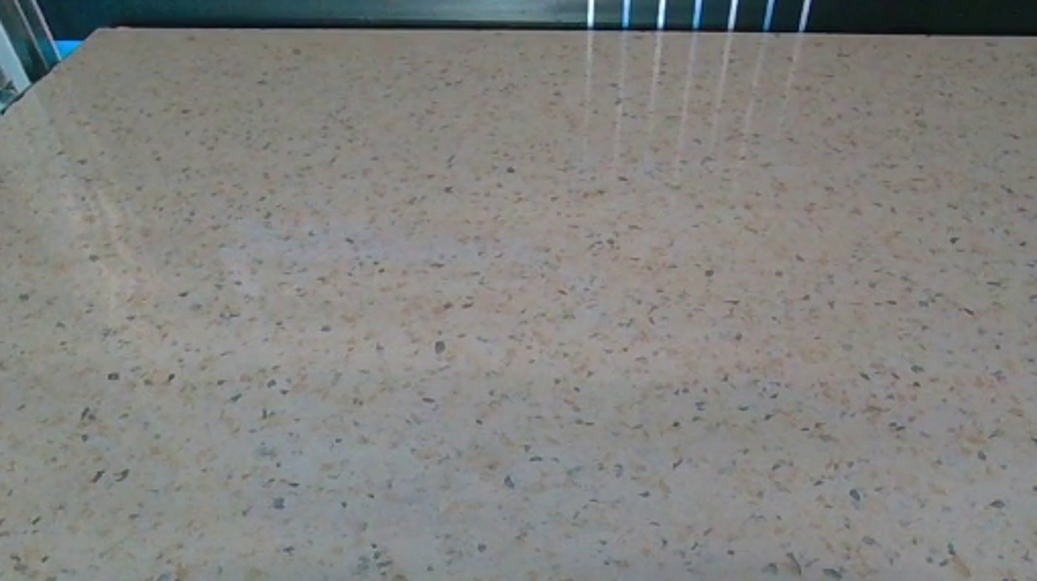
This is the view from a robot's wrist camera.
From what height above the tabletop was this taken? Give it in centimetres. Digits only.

16.7

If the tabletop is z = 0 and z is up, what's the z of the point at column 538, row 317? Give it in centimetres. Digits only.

0.0

